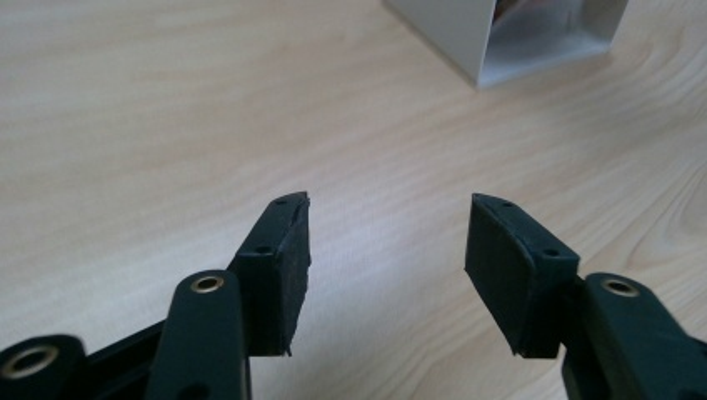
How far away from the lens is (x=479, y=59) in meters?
0.228

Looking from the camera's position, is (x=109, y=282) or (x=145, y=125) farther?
(x=145, y=125)

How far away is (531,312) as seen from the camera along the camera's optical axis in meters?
0.071

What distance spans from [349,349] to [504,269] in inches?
3.03

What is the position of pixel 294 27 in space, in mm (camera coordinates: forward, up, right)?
(262, 126, -43)

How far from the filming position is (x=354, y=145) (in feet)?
0.643

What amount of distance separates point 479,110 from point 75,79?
0.787 ft

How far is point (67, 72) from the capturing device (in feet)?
0.692

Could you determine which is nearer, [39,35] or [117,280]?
[117,280]

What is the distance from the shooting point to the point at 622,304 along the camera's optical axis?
0.060 m

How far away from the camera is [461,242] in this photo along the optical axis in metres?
0.167

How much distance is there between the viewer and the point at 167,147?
0.184 meters

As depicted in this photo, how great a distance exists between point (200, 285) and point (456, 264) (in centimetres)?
11.8

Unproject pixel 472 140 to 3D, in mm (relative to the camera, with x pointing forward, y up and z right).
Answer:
(207, 34, 68)

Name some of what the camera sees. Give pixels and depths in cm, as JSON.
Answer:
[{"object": "white tray", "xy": [451, 34], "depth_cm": 24.2}]

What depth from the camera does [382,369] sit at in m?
0.132

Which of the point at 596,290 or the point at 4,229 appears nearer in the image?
the point at 596,290

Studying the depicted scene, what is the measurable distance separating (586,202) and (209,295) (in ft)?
0.632
